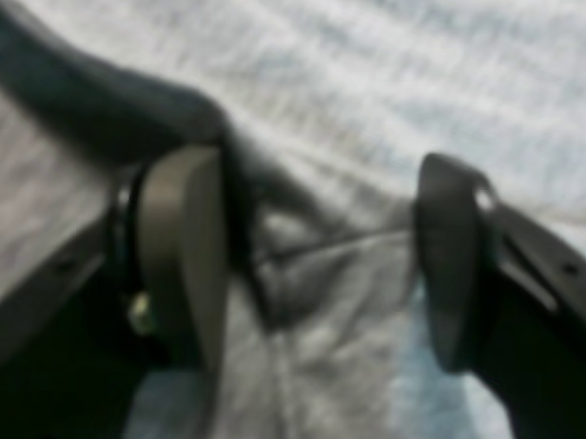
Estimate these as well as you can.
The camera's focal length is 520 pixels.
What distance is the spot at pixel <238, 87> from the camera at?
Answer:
That's 0.135m.
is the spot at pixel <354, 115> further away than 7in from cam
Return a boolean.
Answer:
False
